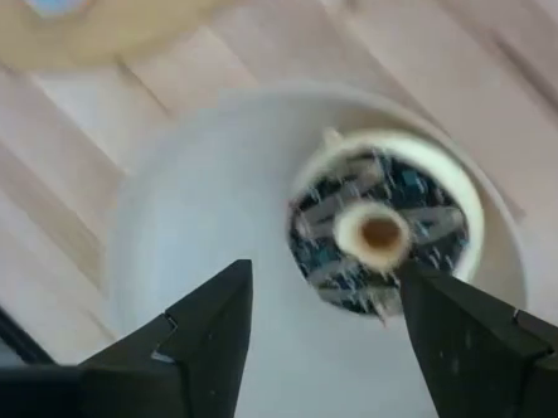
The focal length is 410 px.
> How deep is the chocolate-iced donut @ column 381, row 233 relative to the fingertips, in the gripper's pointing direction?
The chocolate-iced donut @ column 381, row 233 is 0.059 meters ahead.
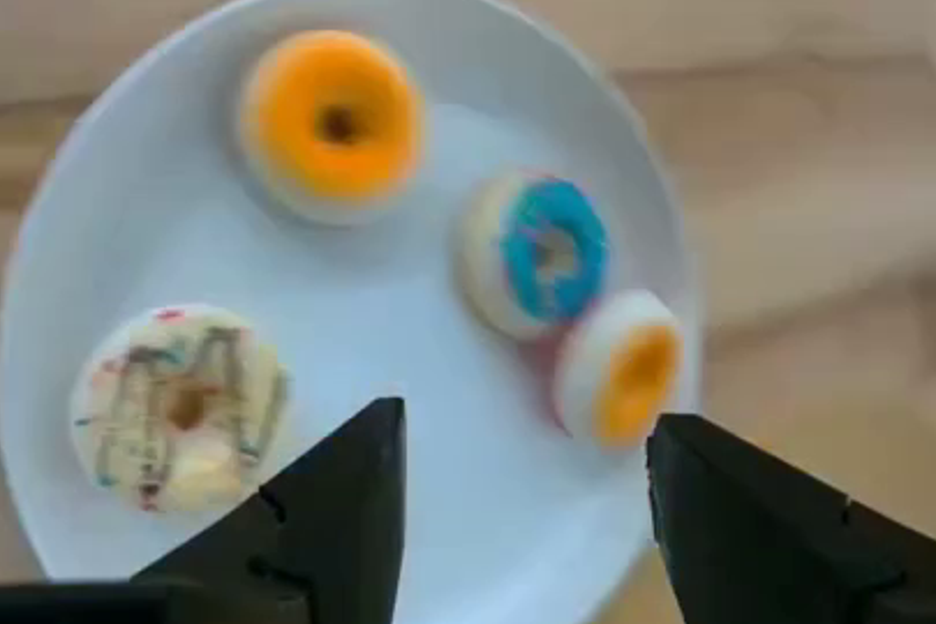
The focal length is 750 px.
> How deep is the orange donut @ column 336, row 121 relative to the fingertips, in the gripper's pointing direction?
The orange donut @ column 336, row 121 is 0.092 meters ahead.
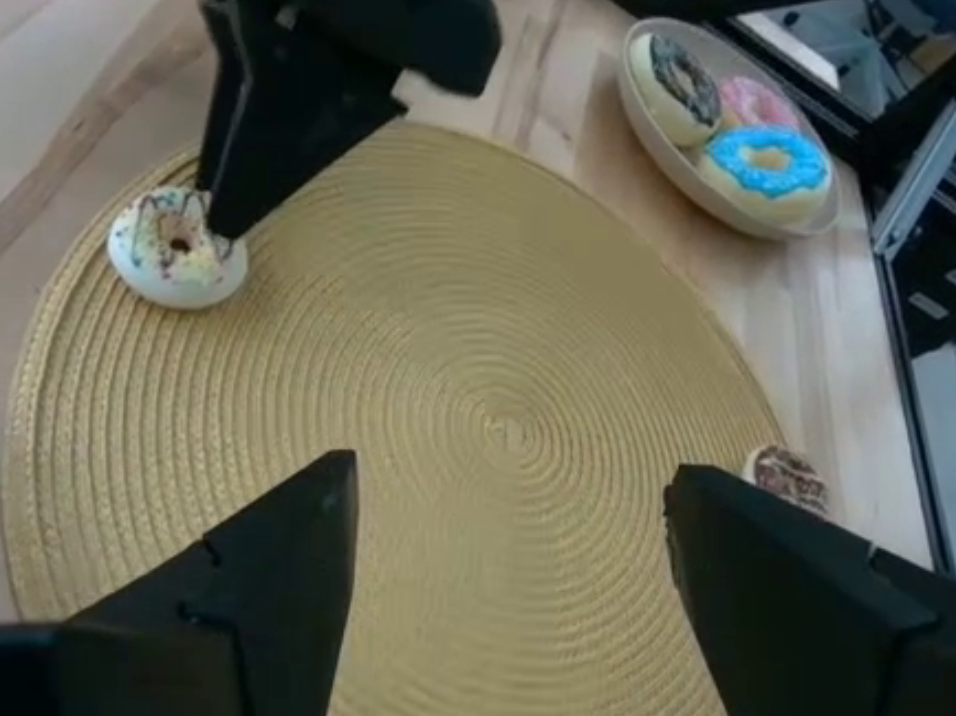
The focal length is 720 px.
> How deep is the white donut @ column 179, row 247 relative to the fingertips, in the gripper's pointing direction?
The white donut @ column 179, row 247 is 0.162 meters ahead.
